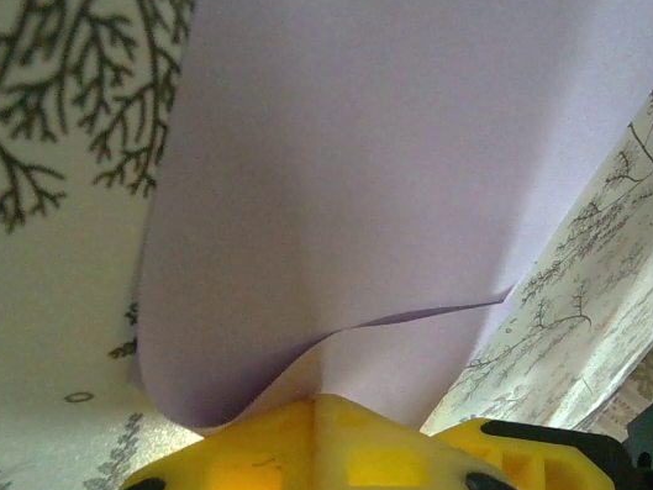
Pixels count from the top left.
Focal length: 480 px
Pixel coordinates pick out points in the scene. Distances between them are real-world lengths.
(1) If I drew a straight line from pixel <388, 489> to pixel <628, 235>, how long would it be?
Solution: approx 0.163 metres
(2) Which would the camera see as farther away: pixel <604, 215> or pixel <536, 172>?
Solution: Farther: pixel <604, 215>
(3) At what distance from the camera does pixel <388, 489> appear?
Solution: Roughly 0.061 metres from the viewpoint.
